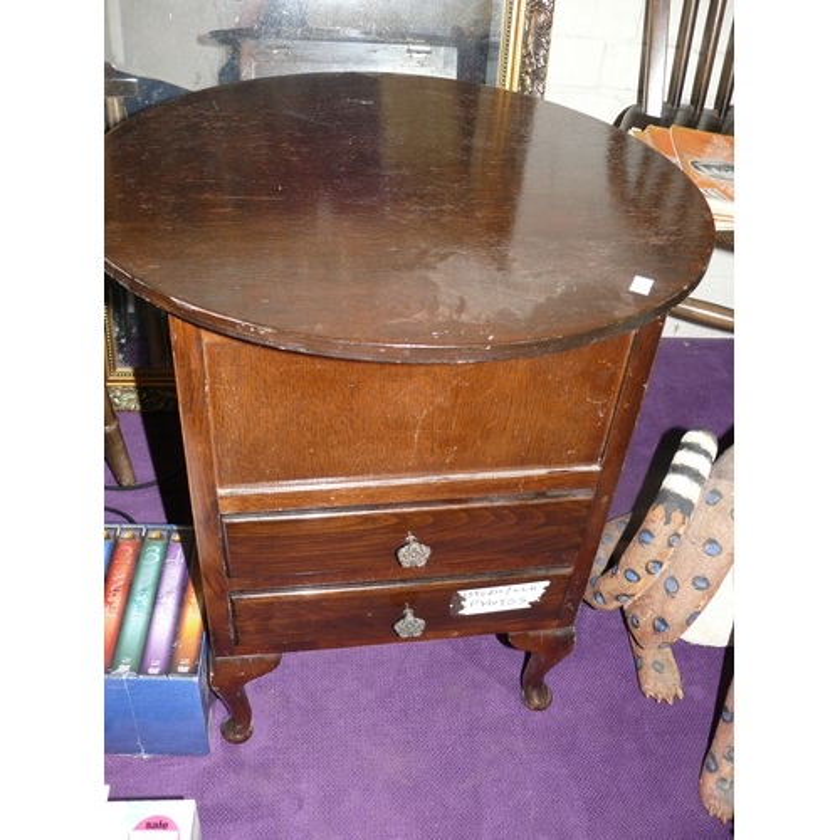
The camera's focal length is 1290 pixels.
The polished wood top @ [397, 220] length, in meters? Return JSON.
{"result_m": 0.59}
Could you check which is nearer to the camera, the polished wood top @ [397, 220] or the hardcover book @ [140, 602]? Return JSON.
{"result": "polished wood top"}
